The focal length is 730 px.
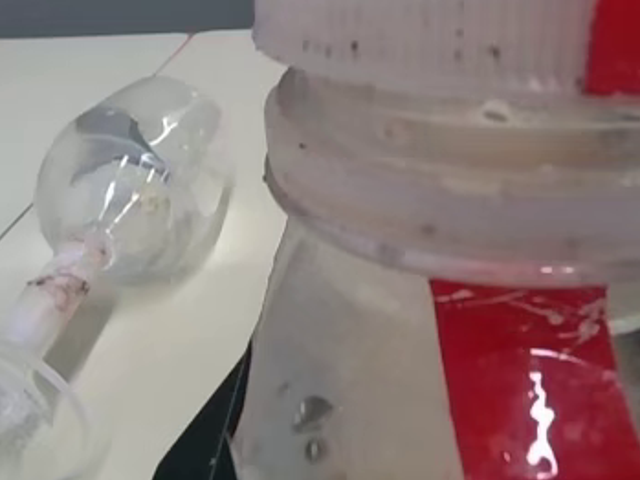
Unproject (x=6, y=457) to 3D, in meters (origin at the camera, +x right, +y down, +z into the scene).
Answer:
(-0.094, 0.066, 0.229)

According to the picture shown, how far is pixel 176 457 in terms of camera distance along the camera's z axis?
69 millimetres

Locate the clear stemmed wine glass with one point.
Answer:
(59, 303)

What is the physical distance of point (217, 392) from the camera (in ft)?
0.24

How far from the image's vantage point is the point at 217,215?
35.0cm

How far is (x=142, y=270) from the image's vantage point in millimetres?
307

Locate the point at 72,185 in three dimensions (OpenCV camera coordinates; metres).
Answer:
(-0.094, -0.021, 0.291)

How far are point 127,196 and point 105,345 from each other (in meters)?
0.06

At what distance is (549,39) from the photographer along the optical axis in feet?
0.20

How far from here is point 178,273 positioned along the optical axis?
31.6 cm

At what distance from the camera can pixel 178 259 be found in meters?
0.32

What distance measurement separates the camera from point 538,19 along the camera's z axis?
60mm
